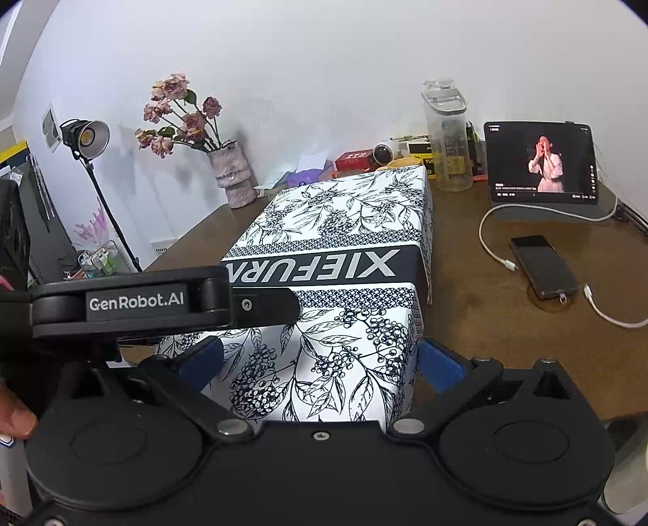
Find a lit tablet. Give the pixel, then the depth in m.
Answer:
(543, 162), 0.449 m

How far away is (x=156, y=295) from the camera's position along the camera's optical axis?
0.073 m

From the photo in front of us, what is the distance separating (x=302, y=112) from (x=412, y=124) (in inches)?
12.50

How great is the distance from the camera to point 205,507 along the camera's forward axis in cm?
3.2

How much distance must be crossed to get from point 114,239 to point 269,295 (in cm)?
177.6

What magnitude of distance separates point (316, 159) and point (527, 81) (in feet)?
2.201

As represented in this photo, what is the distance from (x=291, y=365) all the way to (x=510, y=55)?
869 millimetres

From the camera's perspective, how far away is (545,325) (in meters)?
0.273

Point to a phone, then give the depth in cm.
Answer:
(543, 265), 34.3 cm

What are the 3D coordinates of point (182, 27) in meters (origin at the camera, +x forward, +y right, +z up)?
(0.692, -0.443, 0.767)

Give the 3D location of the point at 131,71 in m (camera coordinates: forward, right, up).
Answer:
(0.820, -0.709, 0.728)

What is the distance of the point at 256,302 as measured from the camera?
10.9cm

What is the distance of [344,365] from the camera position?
0.107 meters

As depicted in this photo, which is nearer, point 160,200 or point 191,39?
point 191,39

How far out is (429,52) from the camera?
605mm

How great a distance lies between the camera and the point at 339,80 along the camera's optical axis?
0.721 metres

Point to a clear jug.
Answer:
(448,138)

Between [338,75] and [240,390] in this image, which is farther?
[338,75]

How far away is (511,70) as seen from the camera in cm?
54.5
